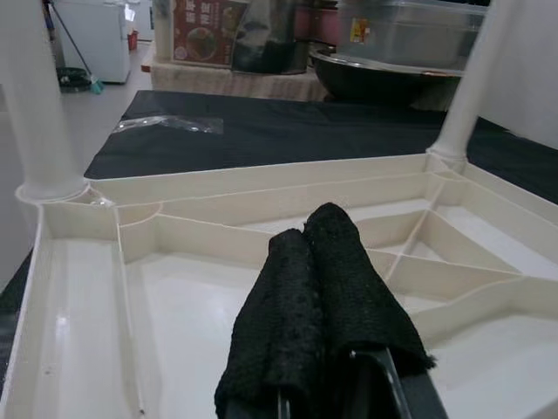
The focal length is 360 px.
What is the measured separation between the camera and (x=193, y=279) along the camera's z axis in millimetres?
227

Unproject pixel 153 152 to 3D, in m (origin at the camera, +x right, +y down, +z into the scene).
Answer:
(-0.172, -0.075, 0.475)

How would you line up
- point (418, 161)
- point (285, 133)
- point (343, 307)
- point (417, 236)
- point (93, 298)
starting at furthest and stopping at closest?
1. point (285, 133)
2. point (418, 161)
3. point (417, 236)
4. point (93, 298)
5. point (343, 307)

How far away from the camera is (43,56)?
0.239 metres

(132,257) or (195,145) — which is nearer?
(132,257)

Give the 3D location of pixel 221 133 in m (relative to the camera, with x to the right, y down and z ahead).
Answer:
(-0.098, -0.117, 0.564)

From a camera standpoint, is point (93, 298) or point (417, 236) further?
point (417, 236)

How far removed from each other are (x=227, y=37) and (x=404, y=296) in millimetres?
874

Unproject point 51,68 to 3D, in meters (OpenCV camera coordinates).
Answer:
(-0.160, -0.097, 0.246)

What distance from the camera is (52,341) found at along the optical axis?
0.180 meters

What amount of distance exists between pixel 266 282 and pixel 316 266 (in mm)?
12

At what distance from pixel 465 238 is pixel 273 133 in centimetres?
39.4

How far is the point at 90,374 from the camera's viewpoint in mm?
167

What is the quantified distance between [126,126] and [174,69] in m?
0.423

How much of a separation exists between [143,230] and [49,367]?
0.305ft

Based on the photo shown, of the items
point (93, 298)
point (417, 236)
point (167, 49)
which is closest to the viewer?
point (93, 298)

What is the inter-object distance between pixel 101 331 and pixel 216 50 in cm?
87.6

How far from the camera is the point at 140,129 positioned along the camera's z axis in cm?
53.3

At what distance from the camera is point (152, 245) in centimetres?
24.2

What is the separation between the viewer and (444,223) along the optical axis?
0.911 feet

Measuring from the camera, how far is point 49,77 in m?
0.245

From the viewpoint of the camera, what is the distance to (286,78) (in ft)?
3.151

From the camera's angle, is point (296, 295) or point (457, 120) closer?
point (296, 295)
